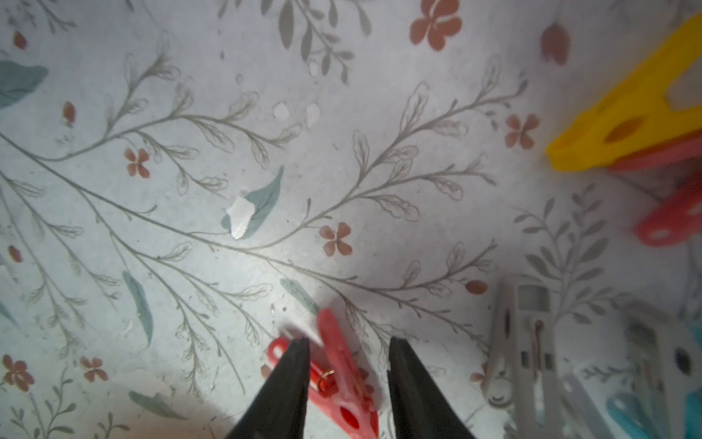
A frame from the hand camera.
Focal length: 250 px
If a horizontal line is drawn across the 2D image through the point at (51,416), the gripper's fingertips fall above it.
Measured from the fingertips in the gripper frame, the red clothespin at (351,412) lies 0.0 in to the right, 1.3 in down and 0.1 in back.
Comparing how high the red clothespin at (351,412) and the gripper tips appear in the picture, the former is lower.
